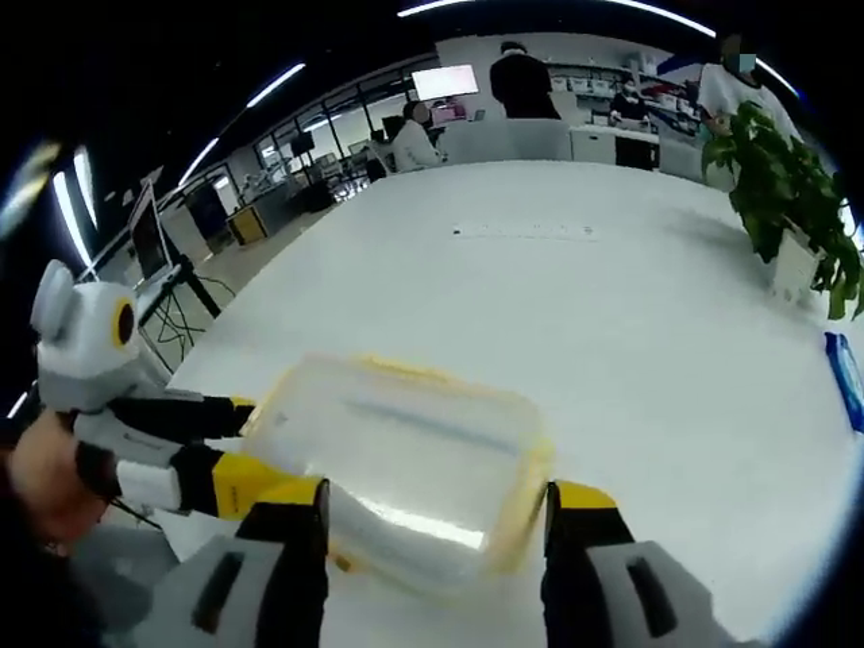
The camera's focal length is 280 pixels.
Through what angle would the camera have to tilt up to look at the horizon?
40 deg

